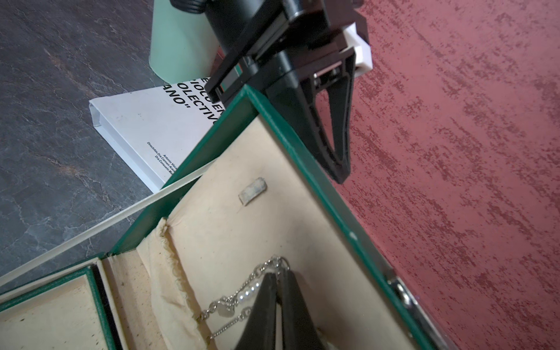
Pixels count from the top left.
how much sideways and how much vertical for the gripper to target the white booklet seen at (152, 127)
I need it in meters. left by 0.155 and up by 0.025
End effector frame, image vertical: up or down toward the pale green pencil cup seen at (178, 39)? up
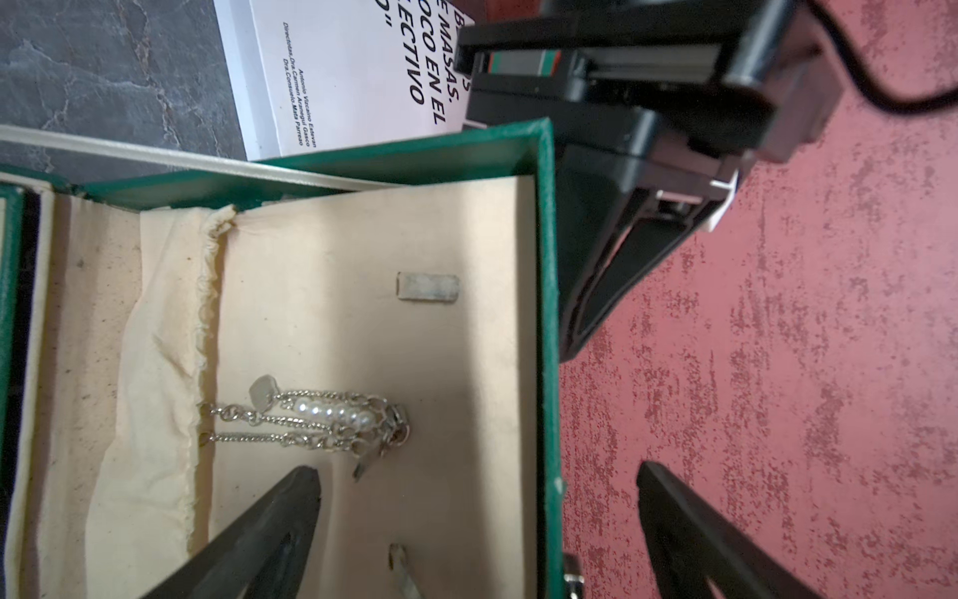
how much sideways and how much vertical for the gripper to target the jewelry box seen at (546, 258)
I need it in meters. right by 0.017 and up by 0.058
